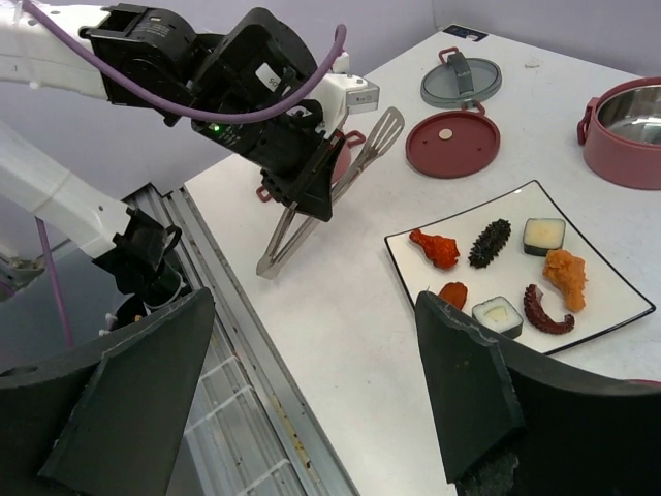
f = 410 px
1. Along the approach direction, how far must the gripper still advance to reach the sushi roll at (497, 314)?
Close to 13.8 centimeters.
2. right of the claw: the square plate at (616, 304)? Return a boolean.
true
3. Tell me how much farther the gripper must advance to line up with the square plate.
Roughly 14.6 centimeters ahead of the tips.
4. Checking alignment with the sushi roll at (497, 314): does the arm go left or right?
Easy: right.
